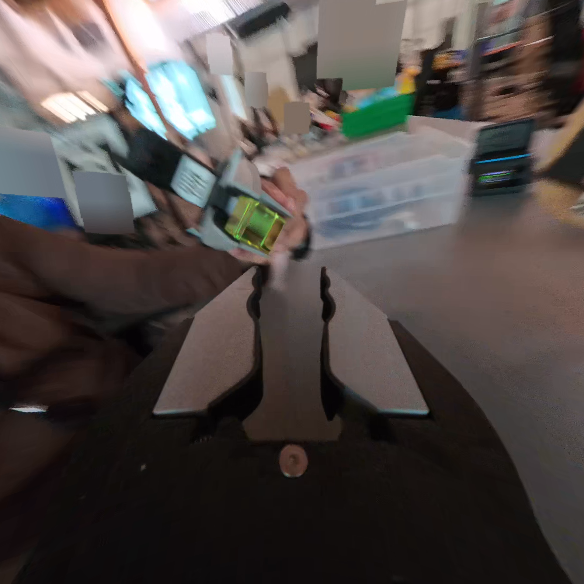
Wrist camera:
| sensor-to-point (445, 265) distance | 29.6 centimeters |
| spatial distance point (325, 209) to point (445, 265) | 17.7 centimeters |
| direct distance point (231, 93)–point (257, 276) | 631.3 centimeters |
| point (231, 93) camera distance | 489.6 centimeters |
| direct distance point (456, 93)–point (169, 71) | 488.2 centimeters |
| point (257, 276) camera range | 12.4 centimeters |
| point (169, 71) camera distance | 455.6 centimeters |
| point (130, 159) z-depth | 22.3 centimeters |
